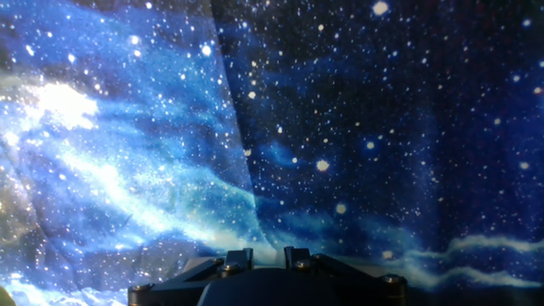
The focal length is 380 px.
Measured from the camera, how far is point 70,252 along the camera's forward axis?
0.36 metres

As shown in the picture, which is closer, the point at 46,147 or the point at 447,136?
the point at 447,136

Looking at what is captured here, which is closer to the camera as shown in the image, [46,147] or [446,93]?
[446,93]

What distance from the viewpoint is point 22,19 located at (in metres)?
0.27

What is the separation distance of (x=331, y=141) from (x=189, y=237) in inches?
5.92

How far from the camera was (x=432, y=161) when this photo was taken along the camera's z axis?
0.894 ft

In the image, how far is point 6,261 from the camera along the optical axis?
1.229 ft

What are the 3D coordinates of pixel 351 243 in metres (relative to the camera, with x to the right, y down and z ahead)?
(0.062, 0.077, 0.311)

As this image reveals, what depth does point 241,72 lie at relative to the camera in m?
0.27

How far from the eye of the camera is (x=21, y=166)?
1.064 ft

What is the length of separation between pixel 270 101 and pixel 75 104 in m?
0.15

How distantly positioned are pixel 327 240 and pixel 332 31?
0.540 ft

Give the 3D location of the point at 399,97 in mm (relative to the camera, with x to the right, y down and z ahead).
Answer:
(83, -35, 258)

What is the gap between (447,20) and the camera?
235 millimetres

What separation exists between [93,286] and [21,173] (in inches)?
5.01

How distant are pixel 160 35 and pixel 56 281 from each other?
273 millimetres

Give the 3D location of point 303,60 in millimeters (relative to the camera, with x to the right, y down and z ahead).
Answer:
(19, -59, 257)

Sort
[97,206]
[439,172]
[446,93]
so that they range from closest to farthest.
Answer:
1. [446,93]
2. [439,172]
3. [97,206]

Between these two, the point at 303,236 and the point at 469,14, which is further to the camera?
the point at 303,236

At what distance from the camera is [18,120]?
1.004 feet

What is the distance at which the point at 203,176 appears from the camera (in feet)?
1.00

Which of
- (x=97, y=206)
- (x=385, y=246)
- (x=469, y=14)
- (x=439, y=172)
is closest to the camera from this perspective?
(x=469, y=14)

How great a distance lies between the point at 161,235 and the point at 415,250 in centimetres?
21.1
